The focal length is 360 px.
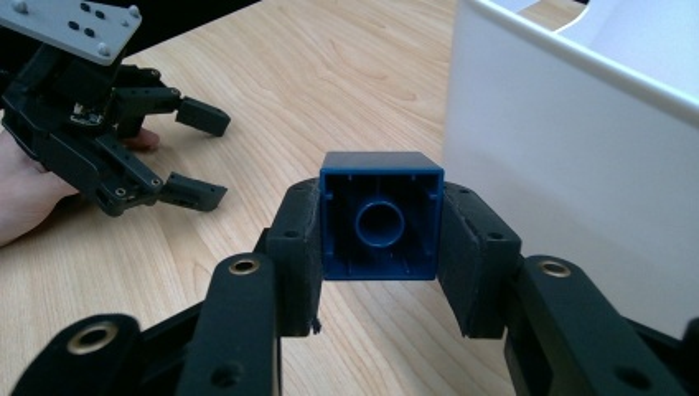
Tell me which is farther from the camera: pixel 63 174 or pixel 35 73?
pixel 63 174

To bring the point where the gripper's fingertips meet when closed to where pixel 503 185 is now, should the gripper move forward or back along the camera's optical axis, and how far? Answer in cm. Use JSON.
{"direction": "forward", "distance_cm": 4.1}

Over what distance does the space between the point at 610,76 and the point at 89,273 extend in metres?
0.301

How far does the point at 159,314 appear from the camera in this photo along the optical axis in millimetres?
222

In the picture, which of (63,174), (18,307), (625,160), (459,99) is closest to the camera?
(625,160)

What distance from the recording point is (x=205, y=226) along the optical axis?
258 mm

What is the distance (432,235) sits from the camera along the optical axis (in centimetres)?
10.0

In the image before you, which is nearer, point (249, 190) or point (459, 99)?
point (459, 99)

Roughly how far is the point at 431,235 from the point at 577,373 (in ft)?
0.176

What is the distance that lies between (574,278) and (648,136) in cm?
4.8

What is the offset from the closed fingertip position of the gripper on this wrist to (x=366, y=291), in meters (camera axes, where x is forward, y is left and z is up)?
(0.103, -0.002, -0.047)

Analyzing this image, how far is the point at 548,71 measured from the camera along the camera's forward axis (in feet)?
0.343

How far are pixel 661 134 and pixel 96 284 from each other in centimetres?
29.9

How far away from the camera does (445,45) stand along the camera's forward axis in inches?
14.25

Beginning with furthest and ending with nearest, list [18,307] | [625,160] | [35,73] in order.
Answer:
[18,307] > [35,73] > [625,160]

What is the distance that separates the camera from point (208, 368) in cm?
4.9

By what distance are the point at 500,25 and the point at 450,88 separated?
0.044 m

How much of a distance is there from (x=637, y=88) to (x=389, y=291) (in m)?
0.159

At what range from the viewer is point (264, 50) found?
39.6 cm

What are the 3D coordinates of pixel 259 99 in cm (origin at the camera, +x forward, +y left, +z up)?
(34.3, 8.4, 9.5)

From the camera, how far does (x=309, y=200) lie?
9.5 cm

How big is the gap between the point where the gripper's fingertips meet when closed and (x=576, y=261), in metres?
0.085

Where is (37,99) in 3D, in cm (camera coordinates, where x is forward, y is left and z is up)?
(20.6, 18.0, 5.7)

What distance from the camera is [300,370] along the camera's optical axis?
19.3 cm

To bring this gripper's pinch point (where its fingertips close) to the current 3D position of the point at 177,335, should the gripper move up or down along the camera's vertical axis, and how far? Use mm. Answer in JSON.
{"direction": "down", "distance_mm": 18}

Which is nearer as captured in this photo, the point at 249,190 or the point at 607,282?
the point at 607,282

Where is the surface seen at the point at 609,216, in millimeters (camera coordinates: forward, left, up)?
(113, -83, -6)
